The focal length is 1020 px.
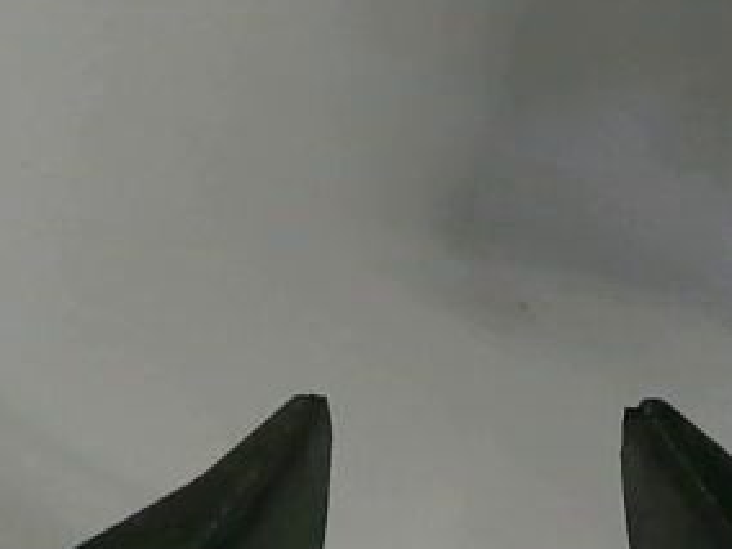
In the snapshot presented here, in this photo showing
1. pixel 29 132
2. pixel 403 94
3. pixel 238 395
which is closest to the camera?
pixel 403 94

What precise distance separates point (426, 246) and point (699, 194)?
5.6cm

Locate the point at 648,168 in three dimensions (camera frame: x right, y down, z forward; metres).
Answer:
(0.047, -0.018, 0.166)

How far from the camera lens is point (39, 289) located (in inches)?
10.40

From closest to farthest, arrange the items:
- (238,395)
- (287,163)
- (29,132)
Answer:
(287,163) → (29,132) → (238,395)

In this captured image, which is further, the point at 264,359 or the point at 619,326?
the point at 264,359

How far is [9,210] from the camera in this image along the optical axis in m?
0.250

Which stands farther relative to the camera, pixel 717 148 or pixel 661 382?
pixel 661 382

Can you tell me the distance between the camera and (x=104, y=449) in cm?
29.8

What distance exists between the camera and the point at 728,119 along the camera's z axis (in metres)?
0.155

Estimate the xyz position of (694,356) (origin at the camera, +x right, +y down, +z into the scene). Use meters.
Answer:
(0.062, 0.016, 0.185)

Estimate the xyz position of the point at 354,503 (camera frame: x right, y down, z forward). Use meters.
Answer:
(-0.002, 0.058, 0.260)

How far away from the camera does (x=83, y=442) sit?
0.981 feet

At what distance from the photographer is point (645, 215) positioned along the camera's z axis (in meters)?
0.172

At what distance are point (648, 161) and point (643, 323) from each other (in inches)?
1.37

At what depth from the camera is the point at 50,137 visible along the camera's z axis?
9.01 inches

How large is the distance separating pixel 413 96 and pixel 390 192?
0.022 metres

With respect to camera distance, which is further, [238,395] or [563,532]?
[238,395]

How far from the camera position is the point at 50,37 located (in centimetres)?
21.1

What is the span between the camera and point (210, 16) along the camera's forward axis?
0.189 metres

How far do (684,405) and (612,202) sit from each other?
0.047 meters

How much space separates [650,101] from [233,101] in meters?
0.081

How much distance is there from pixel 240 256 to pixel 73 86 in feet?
0.159
